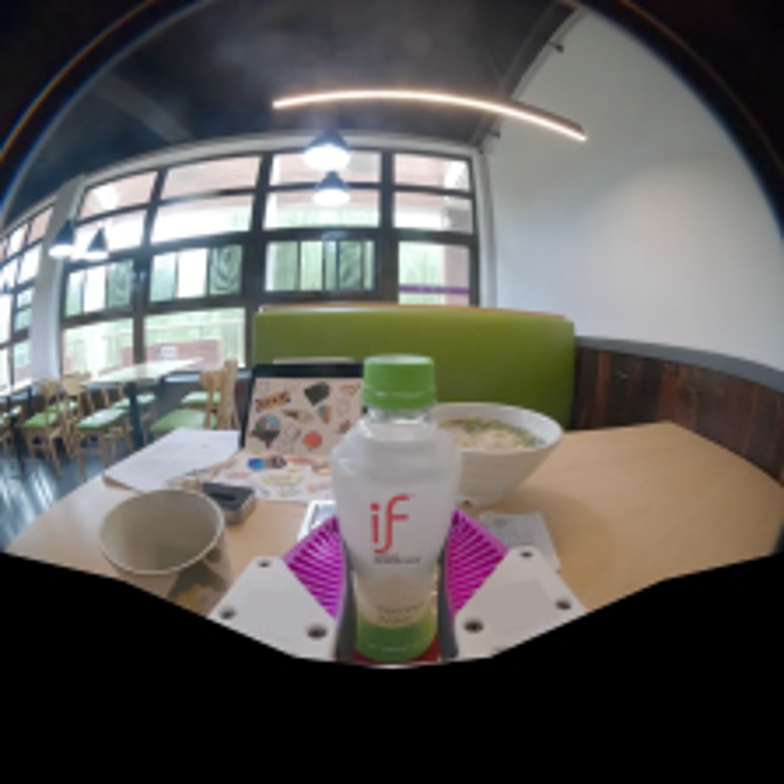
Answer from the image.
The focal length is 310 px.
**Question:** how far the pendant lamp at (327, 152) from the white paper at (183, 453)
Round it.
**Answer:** 189 cm

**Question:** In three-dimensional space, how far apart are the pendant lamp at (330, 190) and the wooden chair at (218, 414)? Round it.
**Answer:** 187 cm

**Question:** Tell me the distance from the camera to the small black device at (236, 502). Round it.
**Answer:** 31 cm

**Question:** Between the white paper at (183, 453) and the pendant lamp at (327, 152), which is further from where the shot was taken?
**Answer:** the pendant lamp

